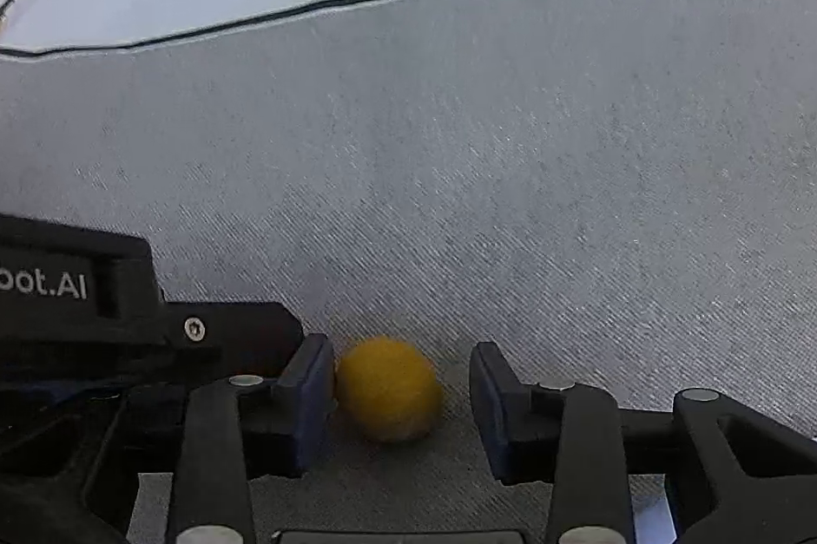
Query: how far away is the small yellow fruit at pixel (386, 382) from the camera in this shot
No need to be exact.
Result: 6 inches.
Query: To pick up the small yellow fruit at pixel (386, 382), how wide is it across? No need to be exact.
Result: It measures about 1 inch.
